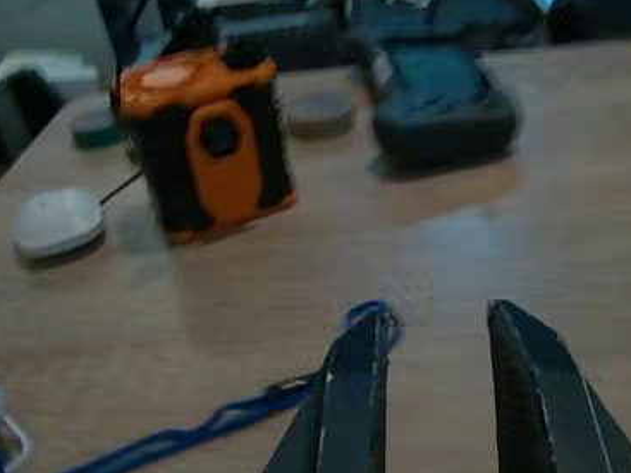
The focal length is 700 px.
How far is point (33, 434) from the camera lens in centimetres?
30.9

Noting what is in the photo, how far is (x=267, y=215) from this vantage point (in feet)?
1.487

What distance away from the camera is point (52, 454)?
0.296 m

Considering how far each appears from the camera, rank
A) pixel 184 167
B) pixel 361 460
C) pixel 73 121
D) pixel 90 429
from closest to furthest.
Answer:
pixel 361 460 → pixel 90 429 → pixel 184 167 → pixel 73 121

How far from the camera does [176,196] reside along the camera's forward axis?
424 mm

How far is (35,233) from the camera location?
17.11 inches

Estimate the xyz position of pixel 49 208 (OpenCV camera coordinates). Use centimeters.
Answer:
(-16.2, -1.7, 44.6)

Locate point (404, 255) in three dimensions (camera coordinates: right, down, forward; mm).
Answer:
(51, 11, 397)

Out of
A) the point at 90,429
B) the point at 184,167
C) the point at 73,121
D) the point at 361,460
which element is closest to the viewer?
the point at 361,460

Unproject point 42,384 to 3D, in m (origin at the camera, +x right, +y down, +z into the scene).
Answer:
(-0.126, 0.069, 0.337)

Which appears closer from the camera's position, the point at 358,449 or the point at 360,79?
the point at 358,449

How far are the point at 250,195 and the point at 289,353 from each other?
136 millimetres

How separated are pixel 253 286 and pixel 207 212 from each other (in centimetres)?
6.8

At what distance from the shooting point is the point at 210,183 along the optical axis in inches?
16.72

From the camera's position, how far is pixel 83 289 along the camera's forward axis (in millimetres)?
404

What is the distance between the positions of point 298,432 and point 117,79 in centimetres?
37.9

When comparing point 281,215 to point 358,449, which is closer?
point 358,449

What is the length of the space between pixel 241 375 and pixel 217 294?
0.073 meters

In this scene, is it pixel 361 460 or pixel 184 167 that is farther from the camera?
pixel 184 167

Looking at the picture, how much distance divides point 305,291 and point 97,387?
0.371ft

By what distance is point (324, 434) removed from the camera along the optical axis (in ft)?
0.251

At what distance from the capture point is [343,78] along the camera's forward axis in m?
0.669

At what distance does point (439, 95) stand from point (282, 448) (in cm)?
45.1
